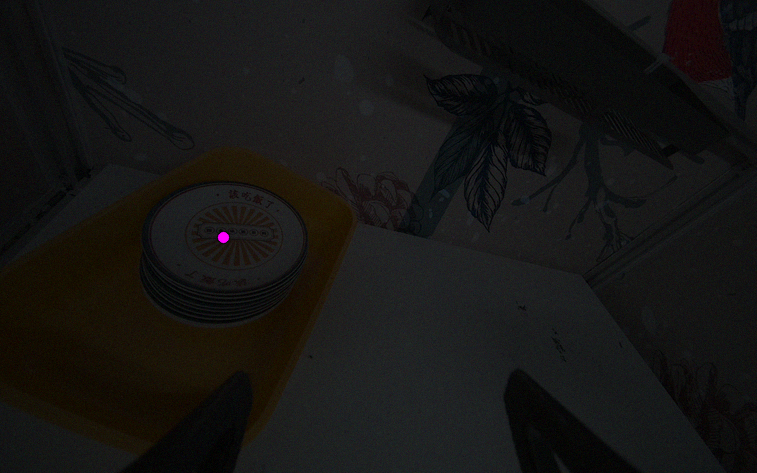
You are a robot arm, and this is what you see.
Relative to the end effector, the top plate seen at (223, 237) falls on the left.
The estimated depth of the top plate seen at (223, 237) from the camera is 34 centimeters.
